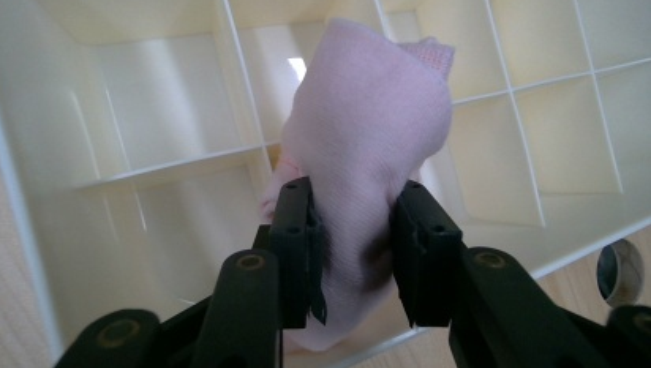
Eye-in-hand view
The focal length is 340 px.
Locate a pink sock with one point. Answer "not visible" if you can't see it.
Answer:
(367, 150)
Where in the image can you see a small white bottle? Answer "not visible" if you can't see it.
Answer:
not visible
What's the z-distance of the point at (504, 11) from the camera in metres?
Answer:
approx. 0.203 m
